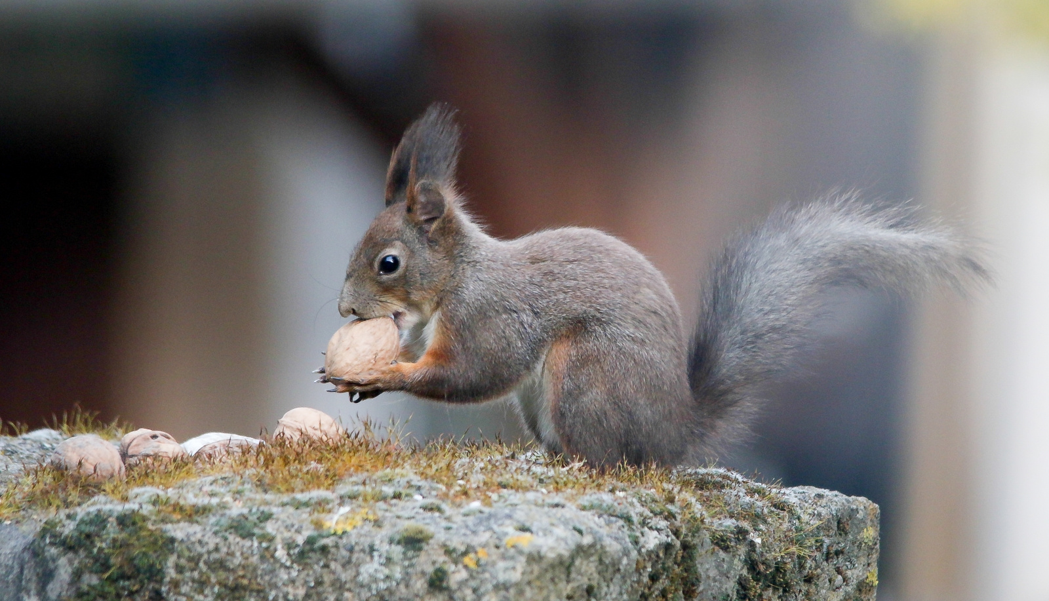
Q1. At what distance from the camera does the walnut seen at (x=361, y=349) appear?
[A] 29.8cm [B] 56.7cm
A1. B

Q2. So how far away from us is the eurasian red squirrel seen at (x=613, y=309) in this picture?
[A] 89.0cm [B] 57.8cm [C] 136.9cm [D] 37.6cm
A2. B

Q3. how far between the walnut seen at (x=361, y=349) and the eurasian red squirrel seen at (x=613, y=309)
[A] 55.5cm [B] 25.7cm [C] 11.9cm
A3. C

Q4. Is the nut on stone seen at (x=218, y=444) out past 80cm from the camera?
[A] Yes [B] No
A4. B

